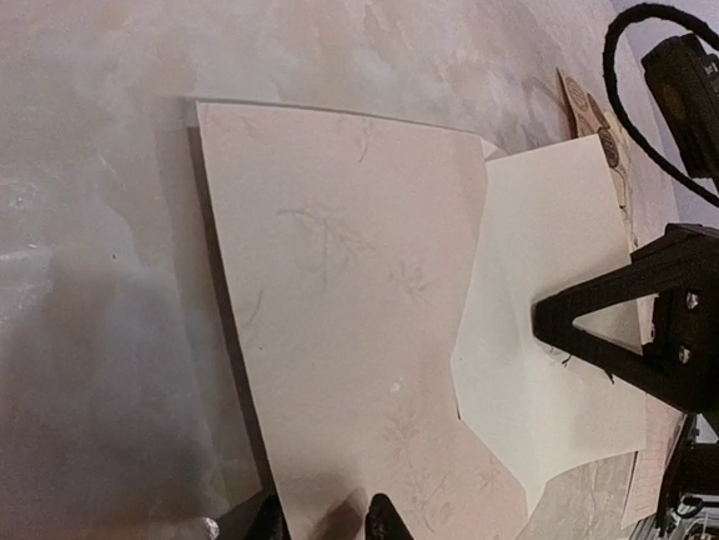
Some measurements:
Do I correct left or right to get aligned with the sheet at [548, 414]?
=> right
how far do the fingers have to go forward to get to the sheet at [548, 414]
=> 6.5 cm
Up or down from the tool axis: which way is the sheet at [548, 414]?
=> down
